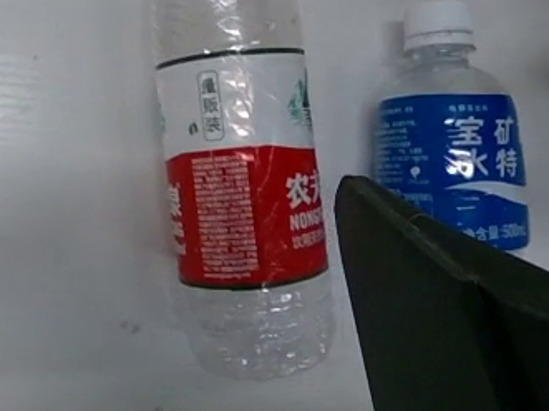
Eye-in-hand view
Q: Of the two upright gridlines in a rule-of-thirds overlay, which one, right or left, is more distant from the blue-labelled bottle seen at column 450, row 156?
A: left
Q: Would a person facing the camera see the blue-labelled bottle seen at column 450, row 156 to the left of the red-capped bottle seen at column 233, row 73?
A: yes
